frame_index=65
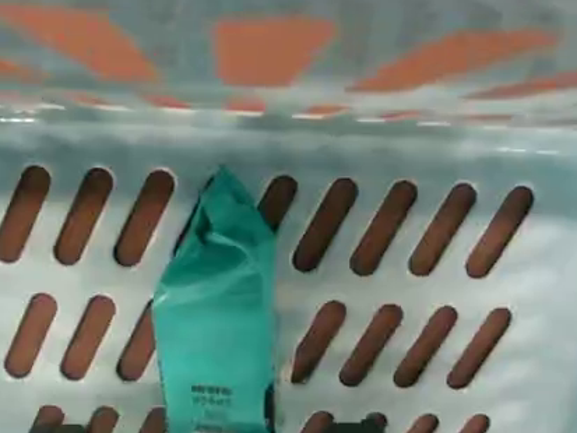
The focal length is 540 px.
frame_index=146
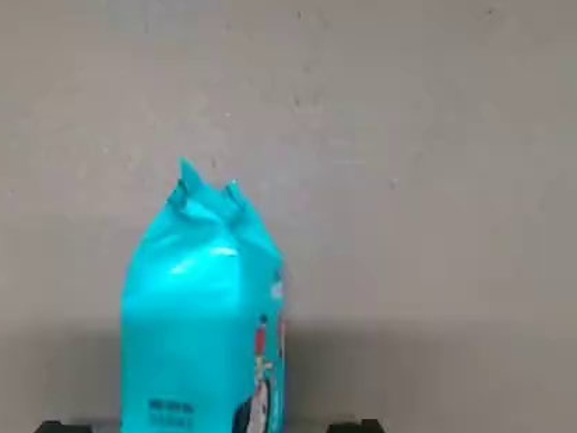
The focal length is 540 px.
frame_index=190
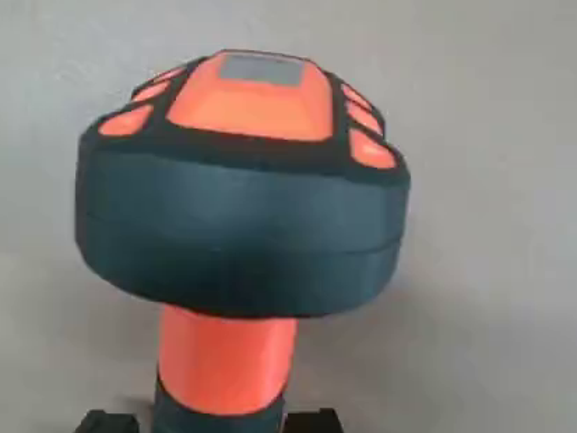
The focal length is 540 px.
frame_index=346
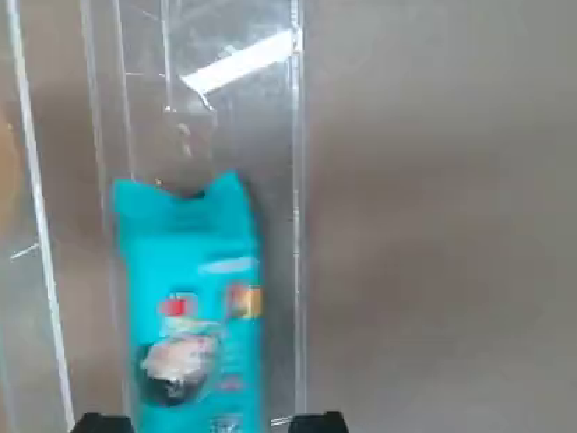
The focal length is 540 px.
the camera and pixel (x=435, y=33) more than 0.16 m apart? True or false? true
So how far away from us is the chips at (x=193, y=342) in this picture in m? 0.184 m or so.
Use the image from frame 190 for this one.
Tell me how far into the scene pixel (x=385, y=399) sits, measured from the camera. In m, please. The camera is 0.189 m from pixel (x=385, y=399).
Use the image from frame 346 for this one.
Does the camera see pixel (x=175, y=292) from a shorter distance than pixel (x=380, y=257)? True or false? true
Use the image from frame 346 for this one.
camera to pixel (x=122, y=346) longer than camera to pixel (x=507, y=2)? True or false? true
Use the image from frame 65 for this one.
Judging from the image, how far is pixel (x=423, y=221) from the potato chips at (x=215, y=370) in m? My estimate is 0.096 m.
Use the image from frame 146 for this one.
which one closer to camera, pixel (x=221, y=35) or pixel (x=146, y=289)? Pixel (x=146, y=289), by the look of it.
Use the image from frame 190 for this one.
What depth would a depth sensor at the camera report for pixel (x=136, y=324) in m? 0.183 m.
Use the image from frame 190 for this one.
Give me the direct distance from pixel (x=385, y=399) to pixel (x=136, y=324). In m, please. My estimate is 0.091 m.
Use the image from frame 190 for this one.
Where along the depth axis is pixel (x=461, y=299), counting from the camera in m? 0.190 m, roughly.
